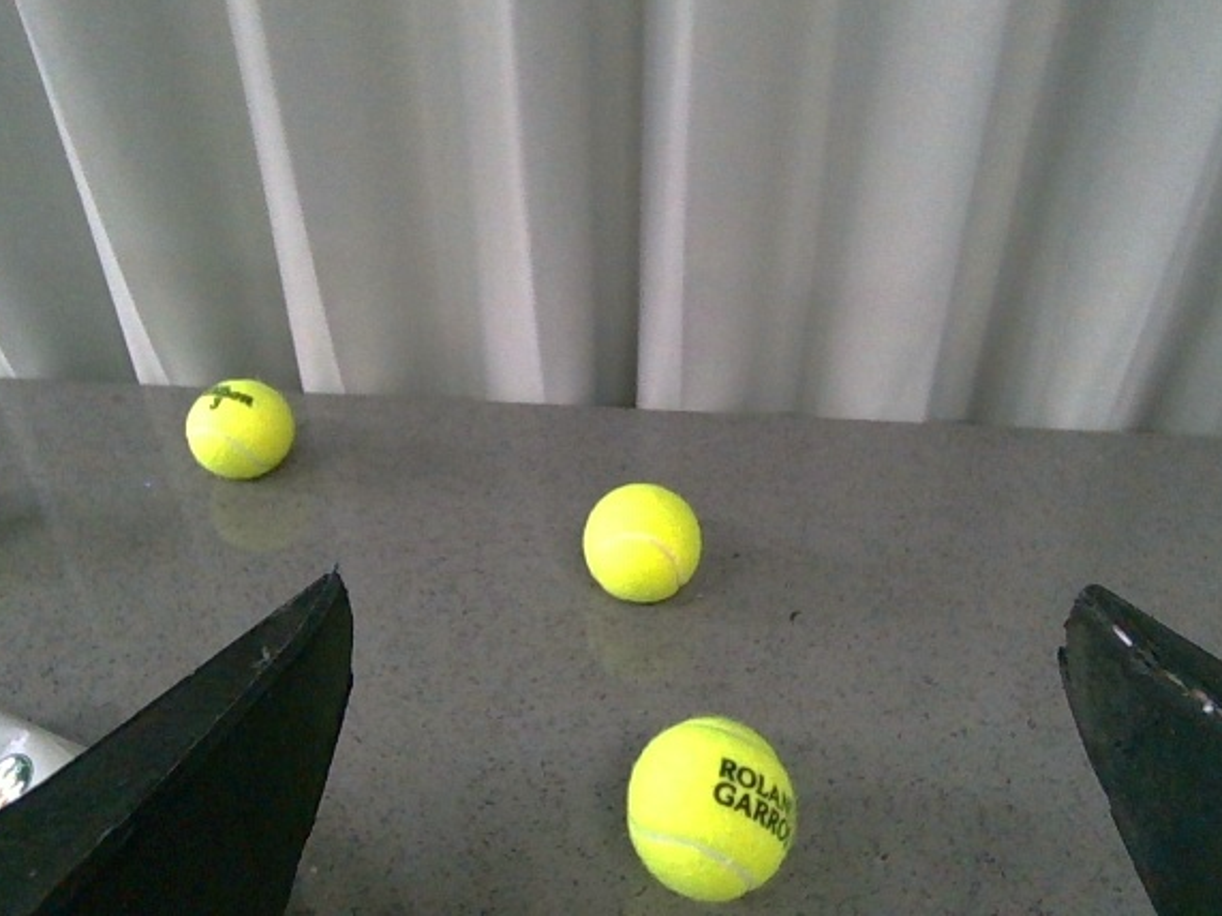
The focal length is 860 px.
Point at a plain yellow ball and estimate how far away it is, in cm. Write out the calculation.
Location: (640, 540)
Edges: (583, 542), (703, 542)
Span in the image = 703 - 583 = 120 px
Physical span ≈ 6.8 cm
Depth = focal length · physical span / span in the image = 860 · 6.8 / 120 = 48.7 cm
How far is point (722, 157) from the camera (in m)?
0.583
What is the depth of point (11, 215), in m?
0.666
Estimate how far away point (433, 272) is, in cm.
68.4
